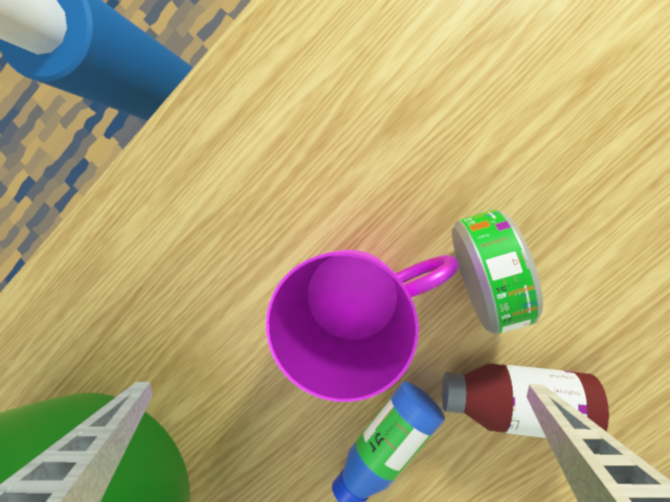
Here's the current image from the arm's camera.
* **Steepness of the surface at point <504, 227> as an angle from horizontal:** 49 deg
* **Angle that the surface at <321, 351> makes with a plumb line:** 6 deg
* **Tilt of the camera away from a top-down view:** 9 deg
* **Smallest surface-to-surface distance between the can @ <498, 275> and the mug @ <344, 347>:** 0.6 cm
